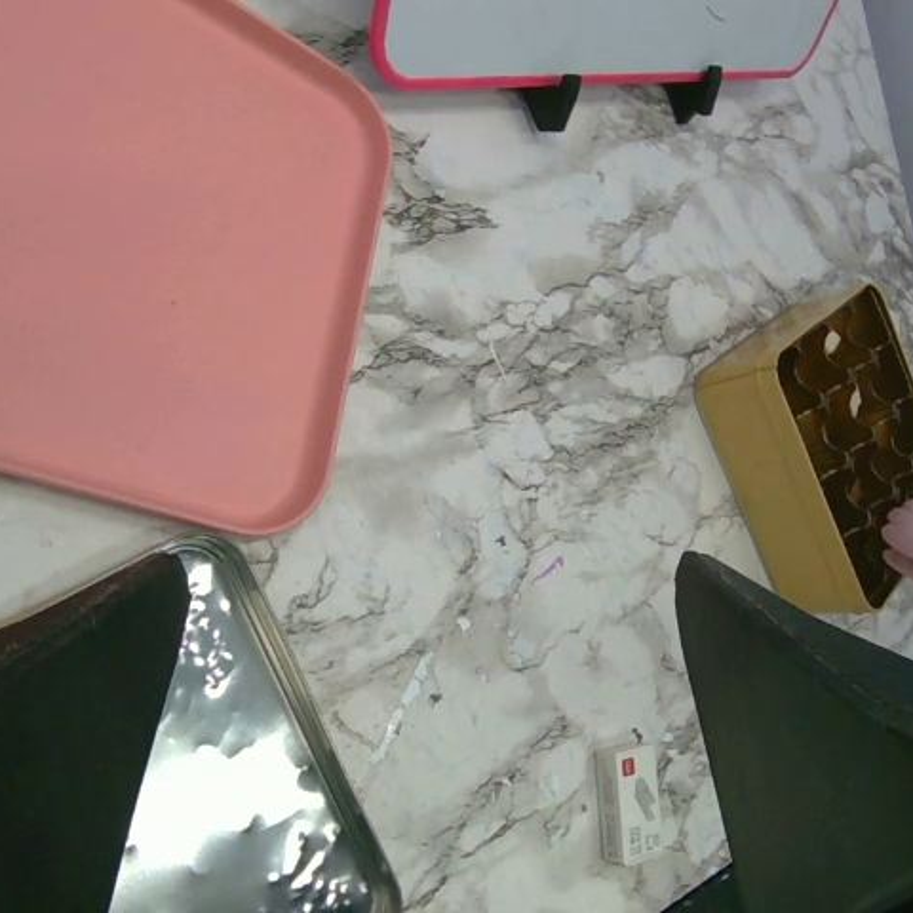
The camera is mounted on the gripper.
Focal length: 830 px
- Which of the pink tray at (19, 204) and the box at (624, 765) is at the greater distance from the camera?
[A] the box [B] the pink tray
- A
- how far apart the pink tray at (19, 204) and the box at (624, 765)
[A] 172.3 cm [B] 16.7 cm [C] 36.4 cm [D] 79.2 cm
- C
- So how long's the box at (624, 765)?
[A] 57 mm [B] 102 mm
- A
